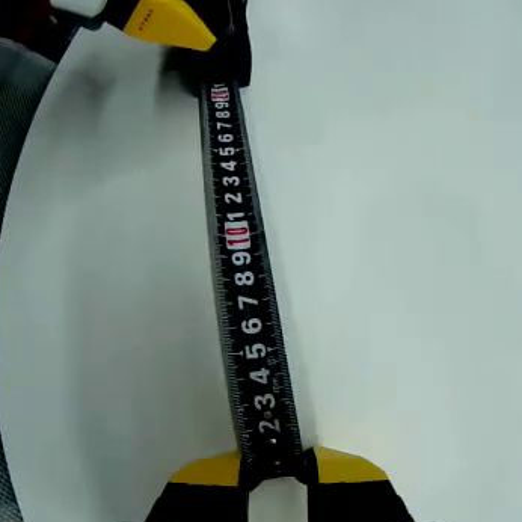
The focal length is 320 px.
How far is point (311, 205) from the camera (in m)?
0.152
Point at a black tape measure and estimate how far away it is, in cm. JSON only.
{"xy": [251, 331], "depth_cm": 12.2}
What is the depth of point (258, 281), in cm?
12.8
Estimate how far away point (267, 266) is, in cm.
13.1
